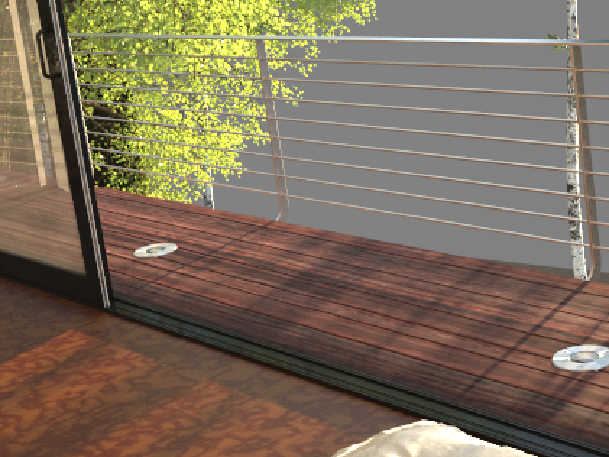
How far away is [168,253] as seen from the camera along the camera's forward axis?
16.7 ft

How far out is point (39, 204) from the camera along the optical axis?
15.5 feet

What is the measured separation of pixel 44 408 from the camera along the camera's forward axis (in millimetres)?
3731

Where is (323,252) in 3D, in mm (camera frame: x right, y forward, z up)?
(72, 4800, -87)

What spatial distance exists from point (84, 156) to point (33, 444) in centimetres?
129

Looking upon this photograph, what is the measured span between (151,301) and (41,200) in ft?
1.89

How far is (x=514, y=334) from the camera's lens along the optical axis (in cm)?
371

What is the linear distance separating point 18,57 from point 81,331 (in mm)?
1003

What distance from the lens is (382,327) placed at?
3.94m

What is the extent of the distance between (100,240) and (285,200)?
1.06m

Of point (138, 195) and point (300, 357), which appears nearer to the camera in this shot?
point (300, 357)

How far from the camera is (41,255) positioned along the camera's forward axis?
4.82 m

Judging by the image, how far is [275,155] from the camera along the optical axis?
533 centimetres

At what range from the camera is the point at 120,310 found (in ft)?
14.6

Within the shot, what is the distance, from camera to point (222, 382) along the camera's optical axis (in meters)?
3.72

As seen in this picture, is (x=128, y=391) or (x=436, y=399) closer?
(x=436, y=399)

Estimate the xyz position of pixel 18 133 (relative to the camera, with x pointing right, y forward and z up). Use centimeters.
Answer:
(-104, 470, 35)

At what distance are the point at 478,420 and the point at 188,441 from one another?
0.75 metres

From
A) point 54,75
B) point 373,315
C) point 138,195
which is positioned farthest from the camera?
point 138,195

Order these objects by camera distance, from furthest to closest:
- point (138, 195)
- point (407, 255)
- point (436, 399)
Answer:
1. point (138, 195)
2. point (407, 255)
3. point (436, 399)

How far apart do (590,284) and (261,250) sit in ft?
4.61

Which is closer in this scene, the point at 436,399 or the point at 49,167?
the point at 436,399

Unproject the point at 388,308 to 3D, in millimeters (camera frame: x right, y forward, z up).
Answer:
(268, 4088, -254)
